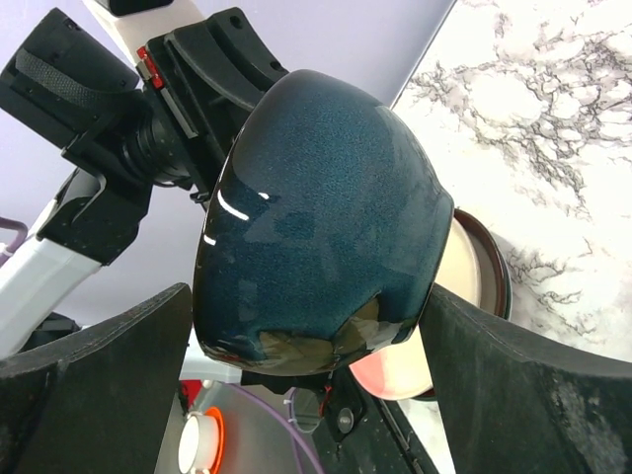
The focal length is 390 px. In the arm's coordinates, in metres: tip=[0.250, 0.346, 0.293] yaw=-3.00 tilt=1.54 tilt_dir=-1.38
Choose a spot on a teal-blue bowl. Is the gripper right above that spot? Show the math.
Teal-blue bowl: pixel (316, 217)
Where the gripper would land: (613, 398)
Gap right in the picture ≈ 0.044 m, after correcting for the viewing angle (in raw pixels, the point is left of the landing spot)
Gap up in the picture ≈ -0.006 m, after correcting for the viewing angle (in raw pixels, the point is above the landing spot)
Picture right, in the arm's axes = (cos(yaw), sin(yaw)) = (cos(-3.00), sin(-3.00)) = (-0.990, -0.141)
Picture up, in the arm's axes = (-sin(yaw), cos(yaw)) = (0.141, -0.990)
Move = gap right · picture right + gap up · picture up = 0.044 · (-0.990, -0.141) + (-0.006) · (0.141, -0.990) = (-0.044, 0.000) m
New position = tip + move = (0.250, 0.346) + (-0.044, 0.000) = (0.206, 0.346) m
Distance to move = √((-0.044)² + 0.000²) = 0.044 m
Lined up (within 0.02 m)? 0.044 ≥ 0.02, so no
